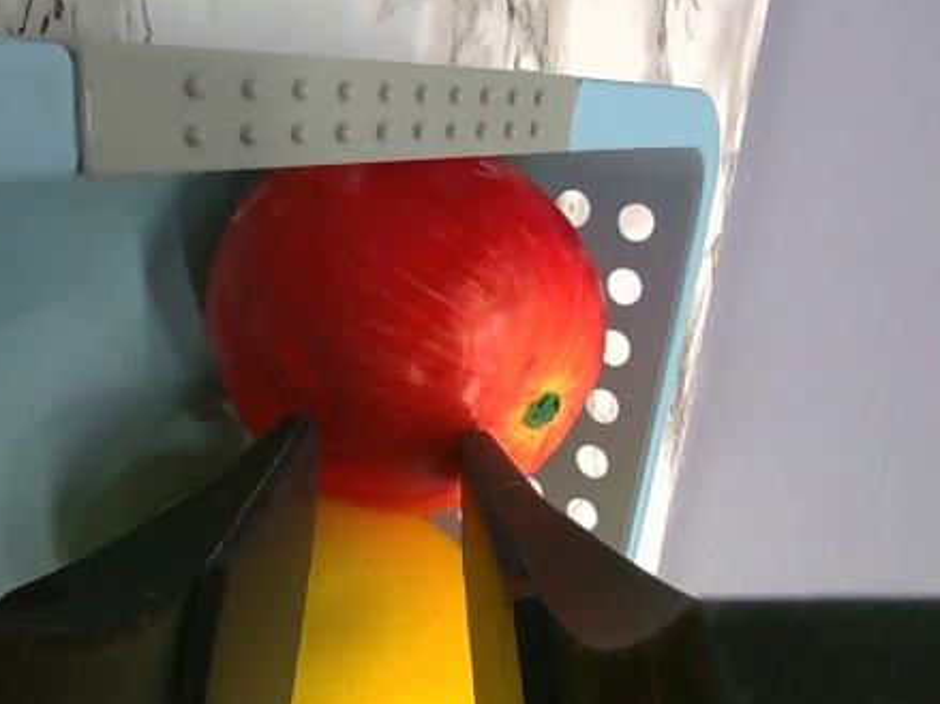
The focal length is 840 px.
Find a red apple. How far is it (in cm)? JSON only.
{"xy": [407, 304], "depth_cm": 13.7}
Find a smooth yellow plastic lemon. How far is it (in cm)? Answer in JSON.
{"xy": [384, 668], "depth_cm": 15.8}
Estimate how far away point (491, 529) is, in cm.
9.8
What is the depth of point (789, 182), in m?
0.416
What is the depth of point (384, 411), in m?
0.142
